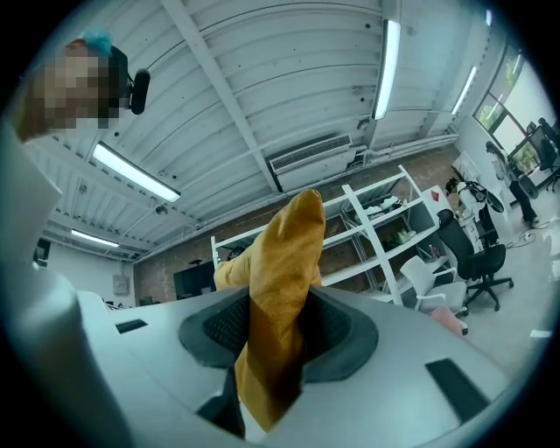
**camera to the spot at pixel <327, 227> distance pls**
2.1 metres

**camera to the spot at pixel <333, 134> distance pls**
1.8 metres

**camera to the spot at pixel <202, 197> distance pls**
2.3 metres

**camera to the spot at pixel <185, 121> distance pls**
1.1 metres

